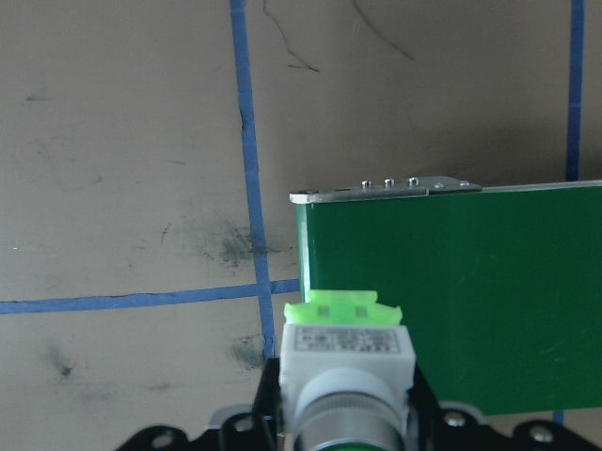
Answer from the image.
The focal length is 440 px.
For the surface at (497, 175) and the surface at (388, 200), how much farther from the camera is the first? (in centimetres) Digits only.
7.0
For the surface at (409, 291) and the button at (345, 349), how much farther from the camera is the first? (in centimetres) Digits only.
15.4
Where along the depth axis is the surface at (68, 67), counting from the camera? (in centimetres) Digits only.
30.7
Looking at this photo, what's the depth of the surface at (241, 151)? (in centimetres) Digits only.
32.2
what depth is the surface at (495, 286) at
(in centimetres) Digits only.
27.6
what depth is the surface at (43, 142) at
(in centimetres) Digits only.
31.6
